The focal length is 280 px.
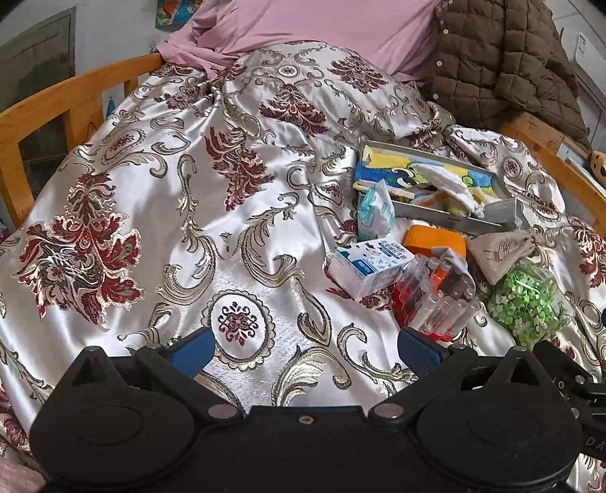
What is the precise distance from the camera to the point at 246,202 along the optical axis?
1.264ft

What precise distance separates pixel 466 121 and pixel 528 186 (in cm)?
34.7

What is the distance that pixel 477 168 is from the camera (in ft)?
1.954

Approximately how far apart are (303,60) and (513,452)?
34.31 inches

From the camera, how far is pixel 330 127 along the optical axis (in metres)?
0.633

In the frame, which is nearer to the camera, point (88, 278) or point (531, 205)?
point (88, 278)

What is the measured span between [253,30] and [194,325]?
97.8cm

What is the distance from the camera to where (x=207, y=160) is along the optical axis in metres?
0.347

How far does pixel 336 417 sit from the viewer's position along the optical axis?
0.059 meters

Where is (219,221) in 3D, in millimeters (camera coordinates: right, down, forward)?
(-108, -49, 339)

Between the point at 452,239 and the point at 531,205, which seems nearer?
the point at 452,239

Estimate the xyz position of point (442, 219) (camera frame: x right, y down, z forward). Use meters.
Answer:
(0.233, -0.070, 0.445)

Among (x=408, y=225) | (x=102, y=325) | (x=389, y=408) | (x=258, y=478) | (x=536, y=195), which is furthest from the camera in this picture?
(x=536, y=195)

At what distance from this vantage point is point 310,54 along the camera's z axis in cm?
67.7

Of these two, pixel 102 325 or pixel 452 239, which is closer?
pixel 102 325

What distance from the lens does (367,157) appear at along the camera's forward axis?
57.6 centimetres

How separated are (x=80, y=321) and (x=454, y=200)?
20.28 inches

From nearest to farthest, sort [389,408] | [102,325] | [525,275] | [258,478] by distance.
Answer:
[258,478] < [389,408] < [102,325] < [525,275]

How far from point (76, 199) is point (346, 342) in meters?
0.313

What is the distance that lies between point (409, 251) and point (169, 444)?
1.325 ft

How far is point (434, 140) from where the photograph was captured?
71.8 centimetres

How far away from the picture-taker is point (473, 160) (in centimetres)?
69.2

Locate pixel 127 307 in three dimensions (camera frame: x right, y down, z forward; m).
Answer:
(-0.149, 0.039, 0.199)
